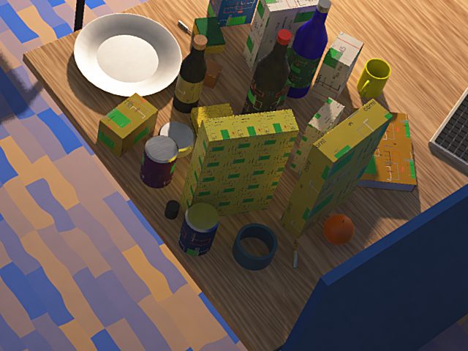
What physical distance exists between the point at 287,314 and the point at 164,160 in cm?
42.1

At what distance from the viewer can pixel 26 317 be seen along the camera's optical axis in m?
3.009

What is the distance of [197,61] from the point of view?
2.321 m

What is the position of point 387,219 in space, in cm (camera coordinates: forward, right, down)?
(239.9, 35.3, 10.0)

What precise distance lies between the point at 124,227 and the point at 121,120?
3.158ft

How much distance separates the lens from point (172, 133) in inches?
93.51

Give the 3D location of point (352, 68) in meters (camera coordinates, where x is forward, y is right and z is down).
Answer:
(2.545, 0.291, -0.262)

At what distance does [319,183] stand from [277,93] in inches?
12.17

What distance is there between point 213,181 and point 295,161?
0.289 meters

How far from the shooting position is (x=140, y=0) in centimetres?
377.2

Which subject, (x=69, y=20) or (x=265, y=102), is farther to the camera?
(x=69, y=20)

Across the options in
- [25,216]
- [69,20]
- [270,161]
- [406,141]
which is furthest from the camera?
[69,20]

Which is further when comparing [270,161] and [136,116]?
[136,116]

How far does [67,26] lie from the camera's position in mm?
3640

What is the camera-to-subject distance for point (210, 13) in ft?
8.635

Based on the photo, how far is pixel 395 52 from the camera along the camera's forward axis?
106.15 inches

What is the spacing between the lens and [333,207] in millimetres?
2368
